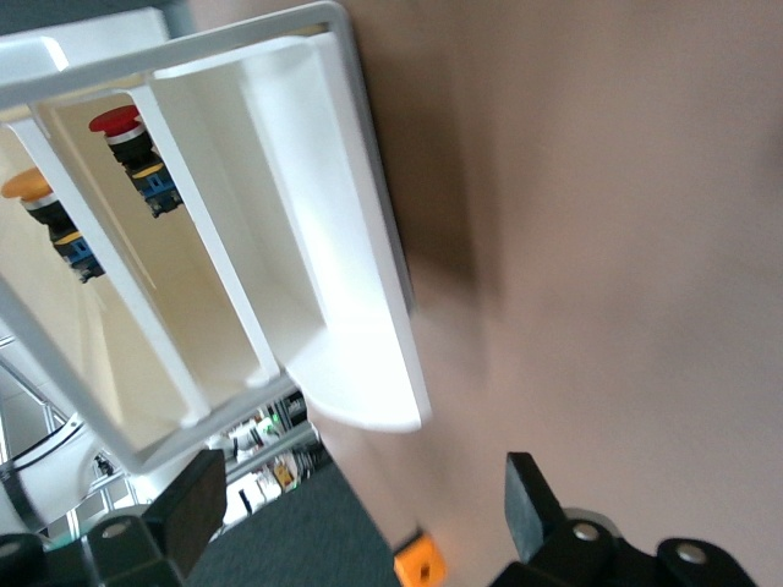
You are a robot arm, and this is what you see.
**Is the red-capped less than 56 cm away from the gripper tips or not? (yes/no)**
yes

